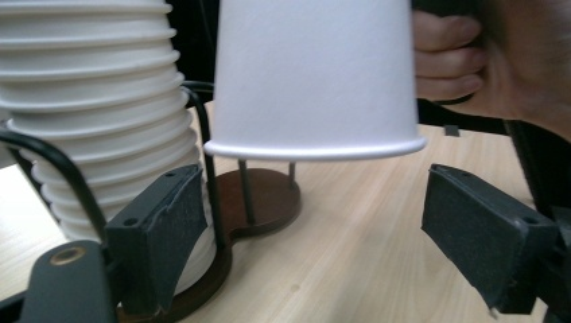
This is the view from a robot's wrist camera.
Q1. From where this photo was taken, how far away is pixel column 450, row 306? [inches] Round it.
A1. Roughly 7 inches from the viewpoint.

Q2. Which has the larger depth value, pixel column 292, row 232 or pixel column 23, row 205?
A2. That's pixel column 23, row 205.

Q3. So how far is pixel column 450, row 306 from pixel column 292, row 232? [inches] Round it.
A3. roughly 5 inches

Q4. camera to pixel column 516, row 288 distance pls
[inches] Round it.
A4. It's roughly 3 inches from the lens.

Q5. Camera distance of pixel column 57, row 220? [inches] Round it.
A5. About 7 inches.

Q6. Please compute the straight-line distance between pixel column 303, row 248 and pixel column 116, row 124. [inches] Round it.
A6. I get 7 inches.

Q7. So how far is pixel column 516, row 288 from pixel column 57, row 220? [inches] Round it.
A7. approx 9 inches

